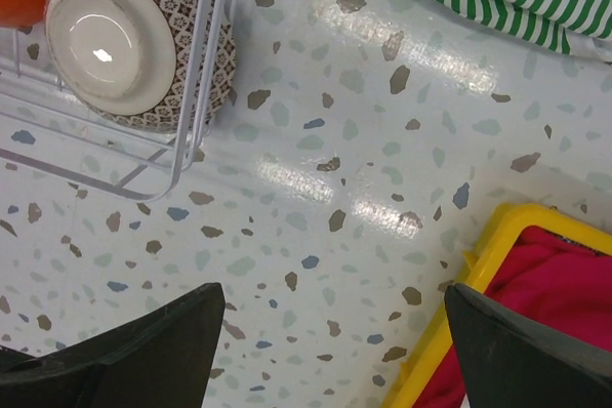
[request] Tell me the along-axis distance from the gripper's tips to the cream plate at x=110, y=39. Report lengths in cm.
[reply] It's 14 cm.
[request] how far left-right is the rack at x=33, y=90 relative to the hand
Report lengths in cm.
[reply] Best guess: 23 cm to the left.
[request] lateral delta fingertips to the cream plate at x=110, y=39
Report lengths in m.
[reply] Probably 0.12 m to the left.
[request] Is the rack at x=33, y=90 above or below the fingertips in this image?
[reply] In the image, the rack at x=33, y=90 is above the fingertips.
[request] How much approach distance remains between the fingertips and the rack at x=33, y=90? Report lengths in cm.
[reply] 21 cm along the approach axis.
